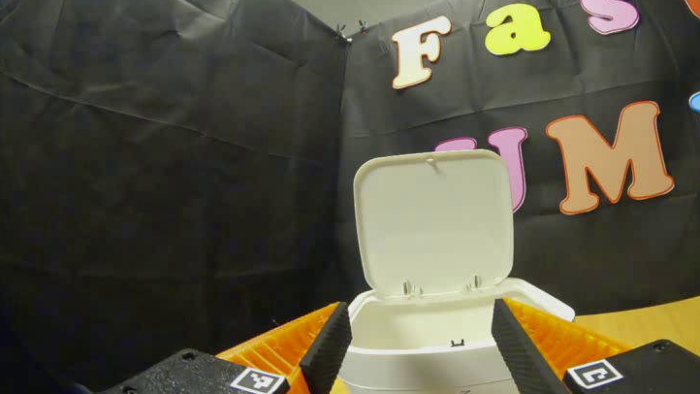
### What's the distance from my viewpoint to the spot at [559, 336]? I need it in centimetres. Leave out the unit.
9

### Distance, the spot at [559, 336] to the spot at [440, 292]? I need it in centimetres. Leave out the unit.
30

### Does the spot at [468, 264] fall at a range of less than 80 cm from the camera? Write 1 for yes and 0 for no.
1

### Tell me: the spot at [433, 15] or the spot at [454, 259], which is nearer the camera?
spot at [454, 259]

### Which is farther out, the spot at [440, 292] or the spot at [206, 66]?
spot at [206, 66]

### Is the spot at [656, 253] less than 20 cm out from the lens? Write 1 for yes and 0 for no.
0

